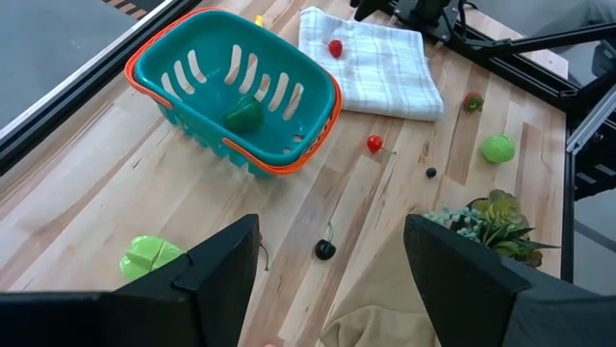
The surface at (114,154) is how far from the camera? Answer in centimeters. The surface at (114,154) is at a depth of 39.4 centimeters.
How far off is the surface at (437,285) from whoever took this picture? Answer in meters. Looking through the camera, the surface at (437,285) is about 0.086 meters away.
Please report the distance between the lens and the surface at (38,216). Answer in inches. Relative to the camera, the surface at (38,216) sits at a depth of 13.6 inches.
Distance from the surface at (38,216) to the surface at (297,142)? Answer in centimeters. The 3D distance between the surface at (297,142) and the surface at (38,216) comes to 32.5 centimeters.
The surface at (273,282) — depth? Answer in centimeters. Seen from the camera, the surface at (273,282) lies at a depth of 37.7 centimeters.
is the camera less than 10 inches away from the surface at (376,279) no
